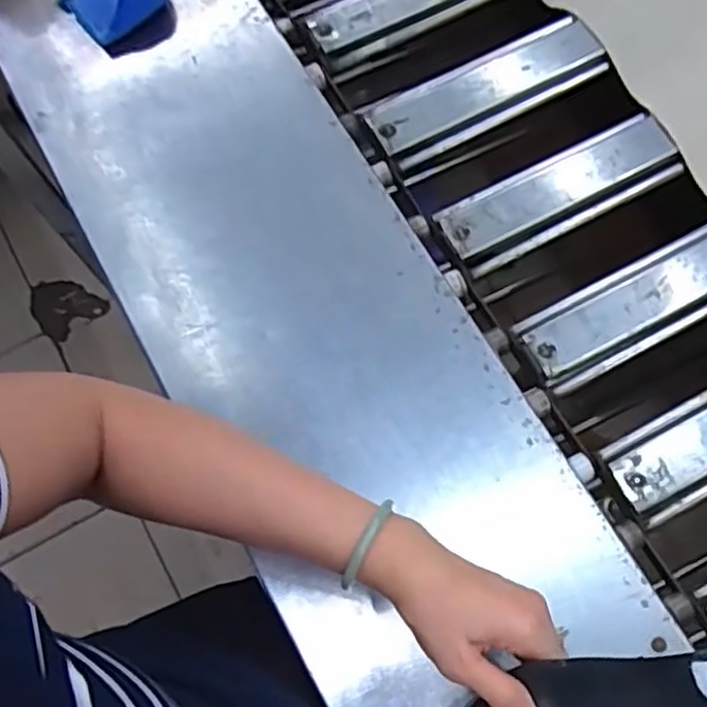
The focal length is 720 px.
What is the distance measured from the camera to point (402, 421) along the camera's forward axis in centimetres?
56.2

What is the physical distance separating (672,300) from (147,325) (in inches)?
17.27

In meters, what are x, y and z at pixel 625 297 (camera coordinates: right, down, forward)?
(0.237, -0.045, 0.612)

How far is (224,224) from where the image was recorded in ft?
2.20

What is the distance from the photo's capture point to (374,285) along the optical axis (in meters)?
0.61

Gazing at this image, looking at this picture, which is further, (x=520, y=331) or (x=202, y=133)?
(x=202, y=133)

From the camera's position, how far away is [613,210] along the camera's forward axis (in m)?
0.66

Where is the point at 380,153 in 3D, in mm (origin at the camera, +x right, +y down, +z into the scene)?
(31, -179, 715)

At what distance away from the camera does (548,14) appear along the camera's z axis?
79.4 centimetres

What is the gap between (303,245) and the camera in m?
0.65

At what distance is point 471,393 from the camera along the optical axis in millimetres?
558

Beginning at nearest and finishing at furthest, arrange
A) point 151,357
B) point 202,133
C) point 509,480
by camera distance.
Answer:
point 509,480 → point 151,357 → point 202,133

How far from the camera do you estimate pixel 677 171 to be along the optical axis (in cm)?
66.8

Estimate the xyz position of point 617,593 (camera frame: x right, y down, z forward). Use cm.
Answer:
(19.0, 17.2, 47.8)

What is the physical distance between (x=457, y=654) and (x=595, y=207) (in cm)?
43.9

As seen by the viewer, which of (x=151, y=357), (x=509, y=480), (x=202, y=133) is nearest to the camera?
(x=509, y=480)

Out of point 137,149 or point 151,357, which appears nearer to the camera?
point 151,357

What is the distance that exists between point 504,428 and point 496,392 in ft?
0.10

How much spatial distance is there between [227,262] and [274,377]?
0.12 metres

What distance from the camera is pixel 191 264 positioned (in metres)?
0.65

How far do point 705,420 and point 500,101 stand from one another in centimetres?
36.6

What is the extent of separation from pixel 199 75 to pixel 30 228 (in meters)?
0.99
